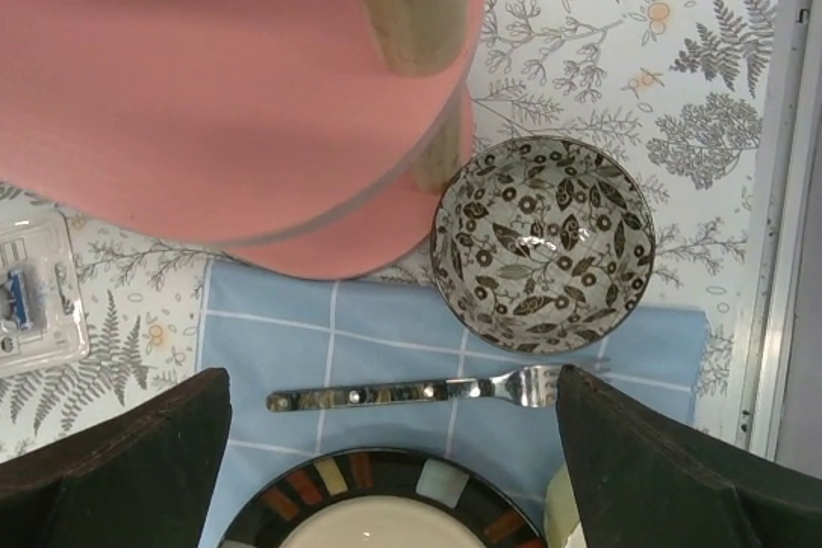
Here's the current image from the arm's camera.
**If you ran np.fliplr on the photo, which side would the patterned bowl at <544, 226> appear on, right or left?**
left

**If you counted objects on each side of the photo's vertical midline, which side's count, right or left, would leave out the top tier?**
right

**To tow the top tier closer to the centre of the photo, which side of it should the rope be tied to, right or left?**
right

